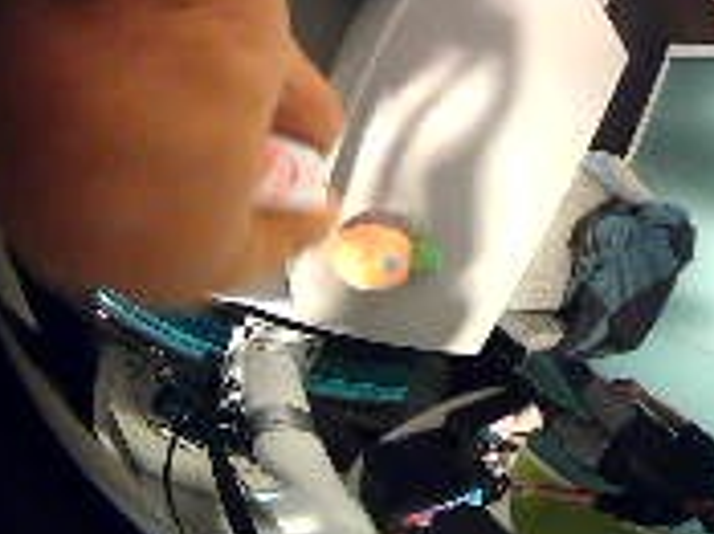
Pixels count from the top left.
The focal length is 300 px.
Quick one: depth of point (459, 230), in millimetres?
506 millimetres
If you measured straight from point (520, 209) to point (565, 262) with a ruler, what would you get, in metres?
0.834 metres
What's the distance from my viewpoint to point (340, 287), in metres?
0.497 metres
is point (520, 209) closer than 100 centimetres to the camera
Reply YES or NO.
YES
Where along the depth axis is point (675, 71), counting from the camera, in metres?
1.223 metres
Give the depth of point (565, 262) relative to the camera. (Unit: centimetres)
114.7 centimetres
